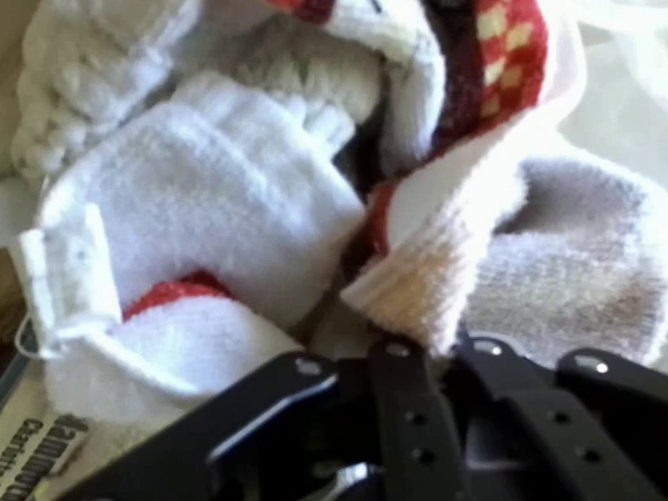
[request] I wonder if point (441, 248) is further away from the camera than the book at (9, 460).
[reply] No.
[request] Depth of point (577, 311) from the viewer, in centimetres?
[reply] 14.7 centimetres.
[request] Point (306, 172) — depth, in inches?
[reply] 5.4 inches.
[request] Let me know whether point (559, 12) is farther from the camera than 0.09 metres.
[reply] Yes.
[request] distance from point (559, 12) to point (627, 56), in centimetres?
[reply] 9.5 centimetres.
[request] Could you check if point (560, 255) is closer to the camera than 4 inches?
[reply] No.
